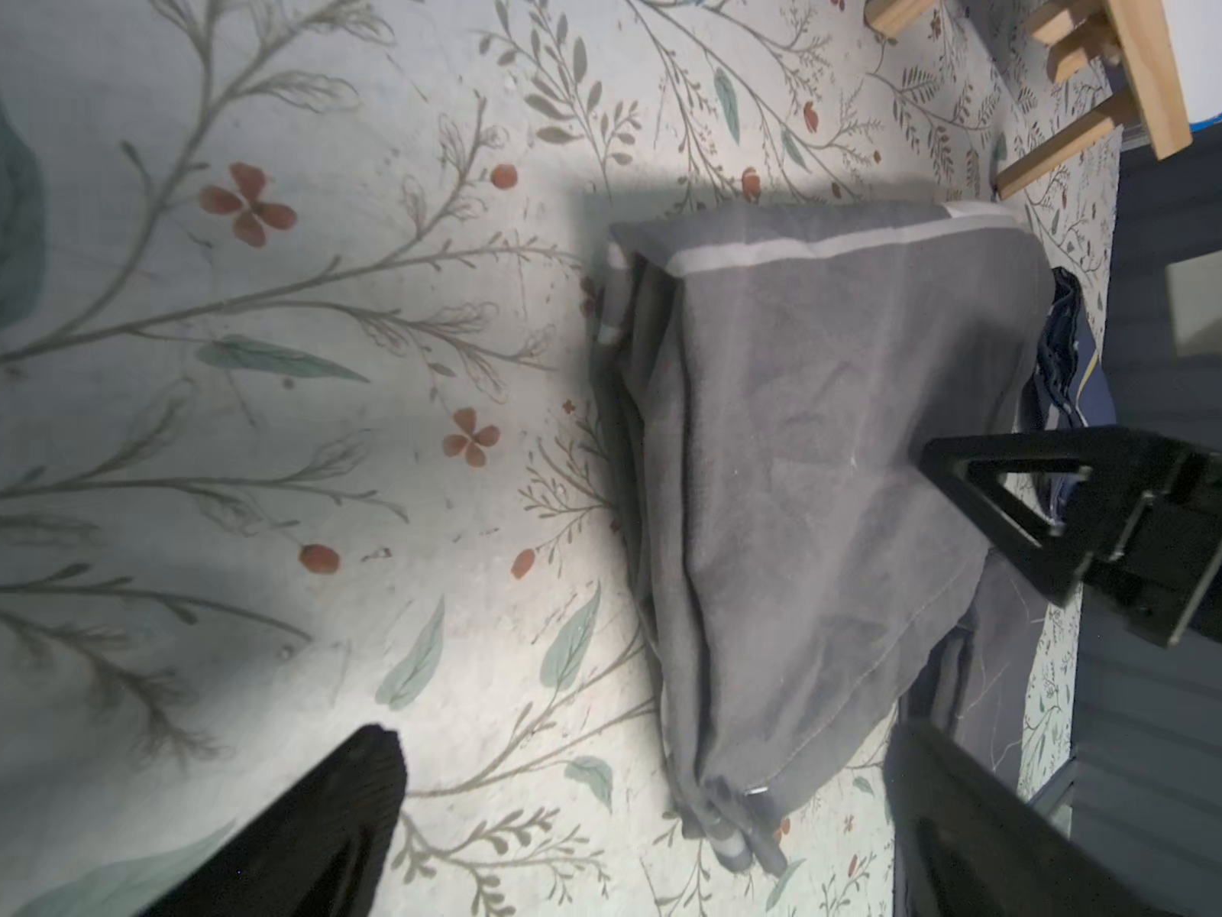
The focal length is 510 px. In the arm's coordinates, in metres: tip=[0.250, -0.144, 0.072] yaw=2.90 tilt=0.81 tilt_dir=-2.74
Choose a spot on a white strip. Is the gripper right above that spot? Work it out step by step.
White strip: at (779, 250)
Where the gripper would land: (503, 655)
Gap right in the image ≈ 0.079 m
Gap up in the image ≈ 0.110 m
Image right, in the arm's axes = (cos(yaw), sin(yaw)) = (cos(2.90), sin(2.90)) = (-0.971, 0.239)
Image up, in the arm's axes = (-sin(yaw), cos(yaw)) = (-0.239, -0.971)
Move = gap right * image right + gap up * image up = 0.079 * (-0.971, 0.239) + 0.110 * (-0.239, -0.971) = (-0.103, -0.088) m
Target = tip + move = (0.250, -0.144) + (-0.103, -0.088) = (0.147, -0.232) m
Length of the move = sqrt((-0.103)^2 + (-0.088)^2) = 0.135 m
Lined up (within 0.02 m)? 0.135 >= 0.02, so no
